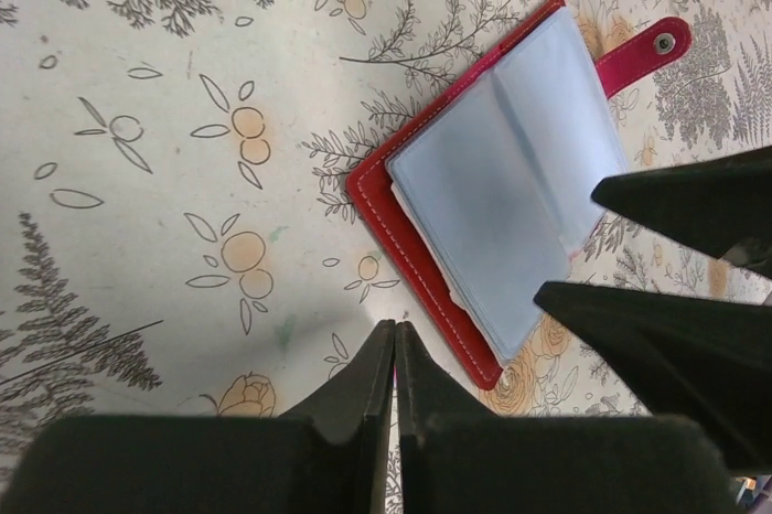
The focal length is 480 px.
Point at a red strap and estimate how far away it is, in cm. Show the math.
Position in the image: (635, 60)
Edge pixels: (633, 36), (653, 71)
Size in the image = √((653 − 633)² + (71 − 36)²) = 40 px
Physical size ≈ 2.0 cm
Depth = focal length × physical size / size in the image = 480 × 2.0 / 40 = 24.0 cm
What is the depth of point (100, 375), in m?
0.11
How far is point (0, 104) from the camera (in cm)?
10.0
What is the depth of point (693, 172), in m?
0.16
